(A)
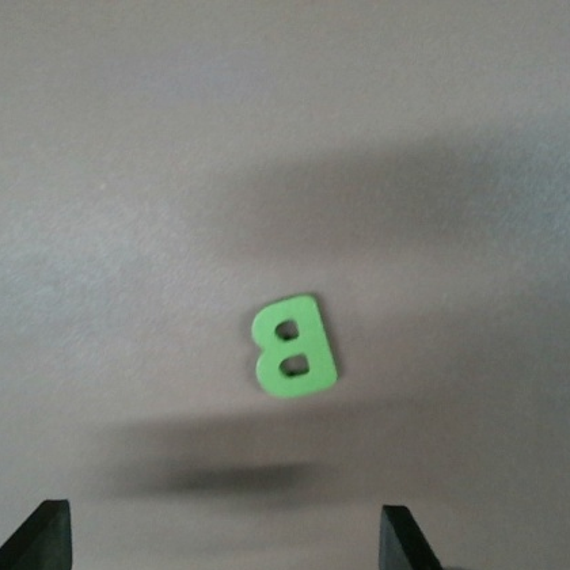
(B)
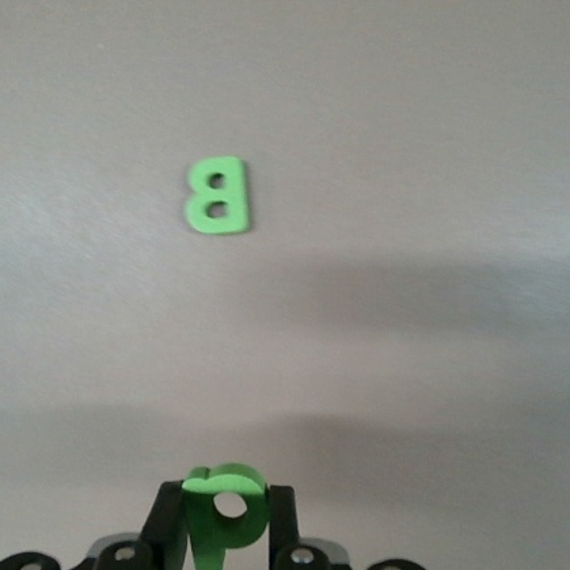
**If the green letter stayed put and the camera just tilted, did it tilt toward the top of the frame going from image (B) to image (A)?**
Yes.

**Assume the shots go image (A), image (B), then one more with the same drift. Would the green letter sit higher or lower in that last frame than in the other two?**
Higher.

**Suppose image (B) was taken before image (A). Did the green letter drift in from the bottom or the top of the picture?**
The top.

